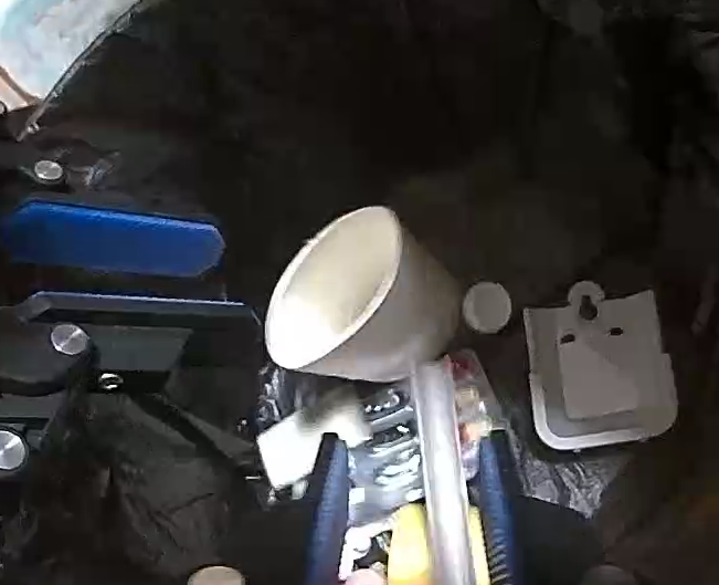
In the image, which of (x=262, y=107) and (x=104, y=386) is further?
(x=262, y=107)

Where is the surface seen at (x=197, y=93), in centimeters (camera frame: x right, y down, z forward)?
(-5.3, -6.3, 20.6)

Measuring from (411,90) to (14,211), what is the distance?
5.67 inches

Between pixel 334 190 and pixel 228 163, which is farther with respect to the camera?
pixel 334 190

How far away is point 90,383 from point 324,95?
0.139 m

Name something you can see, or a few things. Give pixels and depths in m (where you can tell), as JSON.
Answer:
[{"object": "yellow bottle", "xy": [415, 556], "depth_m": 0.231}, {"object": "blurred clear tube", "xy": [444, 492]}, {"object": "white paper cup", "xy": [356, 290]}, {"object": "white square packet", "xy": [596, 371], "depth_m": 0.255}]

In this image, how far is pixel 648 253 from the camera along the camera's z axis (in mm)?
254

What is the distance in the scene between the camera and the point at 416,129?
0.252 meters

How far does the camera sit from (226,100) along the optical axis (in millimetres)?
213

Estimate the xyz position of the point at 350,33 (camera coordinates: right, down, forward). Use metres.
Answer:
(-0.004, -0.081, 0.202)

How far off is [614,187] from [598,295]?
0.172ft

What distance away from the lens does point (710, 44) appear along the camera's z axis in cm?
12.1

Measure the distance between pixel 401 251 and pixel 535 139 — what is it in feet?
0.242

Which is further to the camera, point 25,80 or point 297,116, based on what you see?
point 25,80

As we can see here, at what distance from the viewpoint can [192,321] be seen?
0.143m

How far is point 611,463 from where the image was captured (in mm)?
243

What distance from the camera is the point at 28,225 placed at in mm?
136

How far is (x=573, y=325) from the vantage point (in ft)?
0.874
